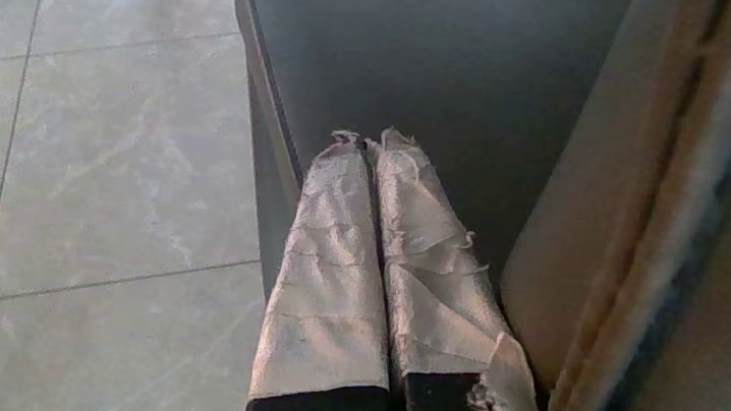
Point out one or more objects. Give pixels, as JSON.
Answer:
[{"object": "seat", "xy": [452, 28]}]

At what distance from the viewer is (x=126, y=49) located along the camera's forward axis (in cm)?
114.9

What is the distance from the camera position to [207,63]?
113.8cm

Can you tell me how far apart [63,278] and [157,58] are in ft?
1.536

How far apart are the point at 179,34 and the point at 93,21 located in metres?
0.171

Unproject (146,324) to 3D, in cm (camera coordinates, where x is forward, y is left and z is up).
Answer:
(81.0, 27.6, -14.9)

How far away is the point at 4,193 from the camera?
3.012ft

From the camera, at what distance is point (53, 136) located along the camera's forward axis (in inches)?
39.24

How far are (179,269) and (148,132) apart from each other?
271 millimetres

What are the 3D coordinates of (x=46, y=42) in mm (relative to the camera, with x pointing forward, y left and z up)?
(1143, 578, 297)

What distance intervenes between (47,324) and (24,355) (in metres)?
0.047

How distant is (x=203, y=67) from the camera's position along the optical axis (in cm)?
113.3

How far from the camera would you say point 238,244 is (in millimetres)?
900

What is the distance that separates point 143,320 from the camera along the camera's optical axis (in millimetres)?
812

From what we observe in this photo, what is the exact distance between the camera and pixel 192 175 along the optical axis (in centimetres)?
97.4

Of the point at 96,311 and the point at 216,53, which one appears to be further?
the point at 216,53
